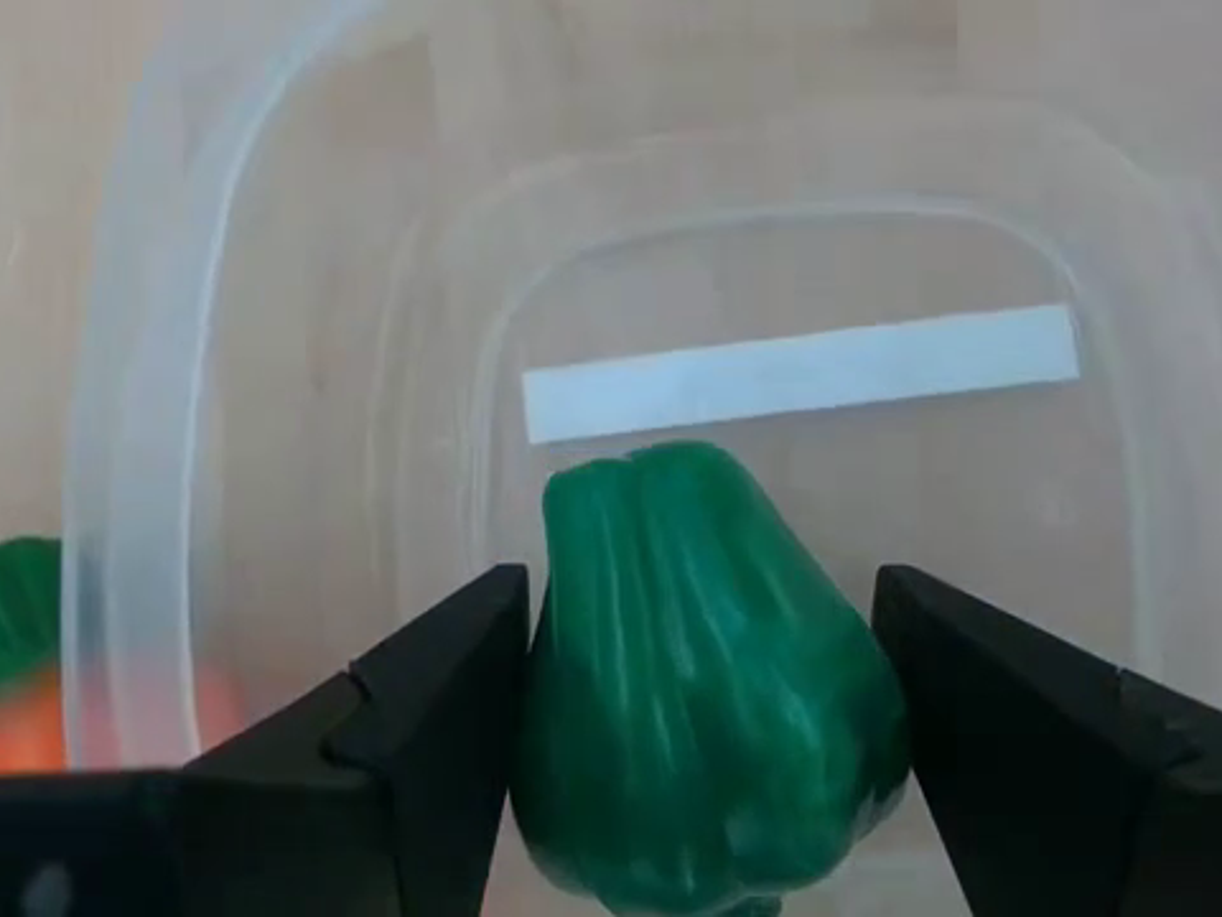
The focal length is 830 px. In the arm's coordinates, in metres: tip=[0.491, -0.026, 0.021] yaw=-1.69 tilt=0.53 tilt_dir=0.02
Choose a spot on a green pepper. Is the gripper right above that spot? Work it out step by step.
Green pepper: pixel (714, 742)
Spot straight below the gripper: (714, 610)
Error right in the image ≈ 0.000 m
Error up in the image ≈ -0.013 m
Image right, in the arm's axes = (cos(yaw), sin(yaw)) = (cos(-1.69), sin(-1.69)) = (-0.119, -0.993)
Image up, in the arm's axes = (-sin(yaw), cos(yaw)) = (0.993, -0.119)
Move = error right × image right + error up × image up = 0.000 × (-0.119, -0.993) + (-0.013) × (0.993, -0.119) = (-0.013, 0.002) m
Target = tip + move = (0.491, -0.026) + (-0.013, 0.002) = (0.478, -0.024) m
Distance to move = √((-0.013)² + 0.002²) = 0.013 m
Lined up (within 0.02 m)? 0.013 < 0.02, so yes
